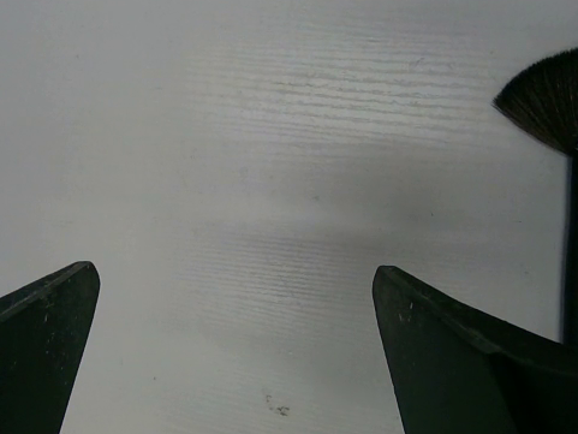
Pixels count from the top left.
<question>how about the spot at pixel column 12, row 25, is it farther than 20 inches from the camera
(yes/no)</question>
<answer>No</answer>
<question>Given the spot at pixel column 9, row 262 and the spot at pixel column 332, row 100, return the one closer to the camera. Answer in a sentence.</question>
<answer>The spot at pixel column 332, row 100 is the nearer one.</answer>
<question>The spot at pixel column 284, row 426 — depth? Answer in a sentence.</question>
<answer>The camera is 11.1 inches from the spot at pixel column 284, row 426.</answer>
<question>Need to know the nearer one: the spot at pixel column 5, row 107 or the spot at pixel column 458, row 198. Tell me briefly.</question>
<answer>The spot at pixel column 458, row 198, I think.</answer>
<question>what depth is the spot at pixel column 571, row 1 at
Answer in a sentence.</question>
<answer>The depth is 8.8 inches.</answer>
<question>Measure the spot at pixel column 332, row 100 to the spot at pixel column 9, row 262, straight line. Tell me briefly.</question>
<answer>Just about 9.4 inches.</answer>
